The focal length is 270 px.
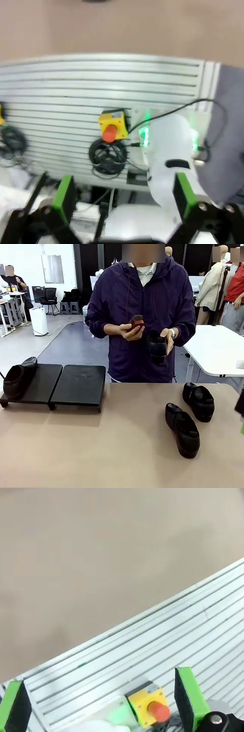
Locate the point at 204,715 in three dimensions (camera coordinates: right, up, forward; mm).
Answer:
(36, -45, 107)

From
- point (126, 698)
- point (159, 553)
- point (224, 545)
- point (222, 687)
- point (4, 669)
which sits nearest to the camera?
point (4, 669)

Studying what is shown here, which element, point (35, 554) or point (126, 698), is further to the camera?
point (126, 698)

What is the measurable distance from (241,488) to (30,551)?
0.501 meters

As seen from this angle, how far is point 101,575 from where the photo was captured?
429 millimetres

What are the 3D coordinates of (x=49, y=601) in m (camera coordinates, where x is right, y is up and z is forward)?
(-0.110, 0.012, 0.398)

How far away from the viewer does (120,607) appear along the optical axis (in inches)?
17.52

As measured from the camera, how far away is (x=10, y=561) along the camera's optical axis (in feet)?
1.220

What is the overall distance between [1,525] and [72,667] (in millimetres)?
328

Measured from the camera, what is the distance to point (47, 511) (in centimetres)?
38.9

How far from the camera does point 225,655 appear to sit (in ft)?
2.390

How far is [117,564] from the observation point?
0.439m

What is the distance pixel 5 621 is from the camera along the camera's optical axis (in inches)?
14.71

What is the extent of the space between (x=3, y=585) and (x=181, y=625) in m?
0.440

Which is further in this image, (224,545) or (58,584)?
(224,545)

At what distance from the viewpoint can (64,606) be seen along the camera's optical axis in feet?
1.338

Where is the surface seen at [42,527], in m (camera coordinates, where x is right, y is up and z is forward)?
(-0.121, 0.127, 0.388)

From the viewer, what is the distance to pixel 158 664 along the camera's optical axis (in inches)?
25.20

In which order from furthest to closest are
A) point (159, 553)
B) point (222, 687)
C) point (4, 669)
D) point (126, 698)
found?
1. point (222, 687)
2. point (126, 698)
3. point (159, 553)
4. point (4, 669)

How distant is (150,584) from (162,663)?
0.255m

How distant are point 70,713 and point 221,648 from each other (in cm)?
44.0

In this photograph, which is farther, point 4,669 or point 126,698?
point 126,698

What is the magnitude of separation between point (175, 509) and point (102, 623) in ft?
0.831
